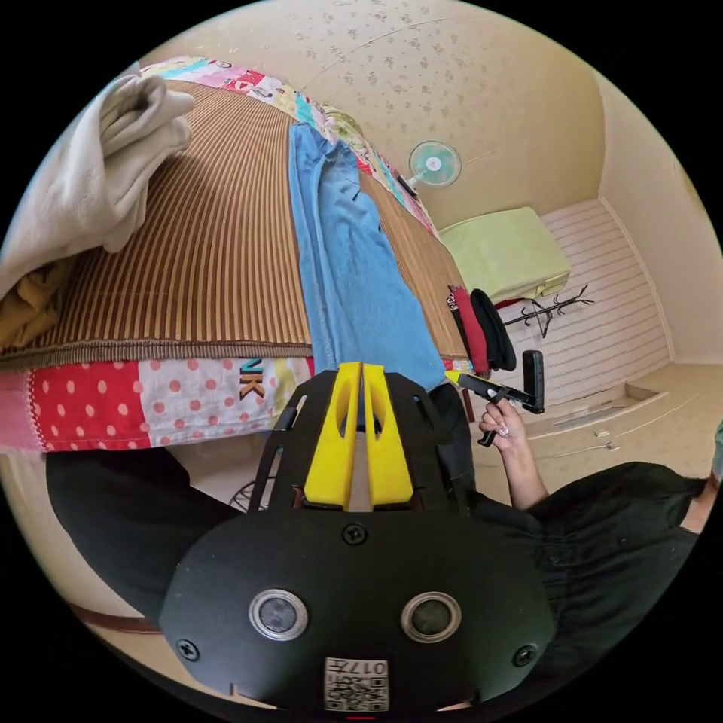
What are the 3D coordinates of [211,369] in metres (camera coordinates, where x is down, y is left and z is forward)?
(0.000, 0.146, 0.171)

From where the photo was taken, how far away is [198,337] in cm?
16.1

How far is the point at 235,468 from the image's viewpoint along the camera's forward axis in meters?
0.73

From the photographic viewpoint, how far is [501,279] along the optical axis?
204.4 cm

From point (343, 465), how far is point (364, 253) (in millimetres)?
491

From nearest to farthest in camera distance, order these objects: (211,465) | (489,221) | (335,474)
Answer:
(335,474)
(211,465)
(489,221)

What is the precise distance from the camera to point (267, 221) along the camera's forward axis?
0.27 metres

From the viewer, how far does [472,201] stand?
1778 mm

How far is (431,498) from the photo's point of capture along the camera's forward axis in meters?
0.06

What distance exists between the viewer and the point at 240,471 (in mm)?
742

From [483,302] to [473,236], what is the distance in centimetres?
184.5

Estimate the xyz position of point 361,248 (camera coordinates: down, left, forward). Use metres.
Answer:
(-0.285, 0.010, 0.458)

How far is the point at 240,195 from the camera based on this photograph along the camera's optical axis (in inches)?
9.23

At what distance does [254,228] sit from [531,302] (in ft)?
9.85

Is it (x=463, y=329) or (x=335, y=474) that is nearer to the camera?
(x=335, y=474)

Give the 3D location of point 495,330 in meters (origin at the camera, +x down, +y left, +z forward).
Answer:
(-0.188, -0.631, 0.929)

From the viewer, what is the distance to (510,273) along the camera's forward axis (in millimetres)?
1973

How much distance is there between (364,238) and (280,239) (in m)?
0.28

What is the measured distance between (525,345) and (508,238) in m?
1.34

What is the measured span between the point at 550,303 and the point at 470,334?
2.17 m

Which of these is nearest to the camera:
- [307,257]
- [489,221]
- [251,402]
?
[251,402]

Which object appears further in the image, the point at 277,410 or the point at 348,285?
the point at 348,285

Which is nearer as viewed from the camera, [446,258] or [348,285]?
[348,285]
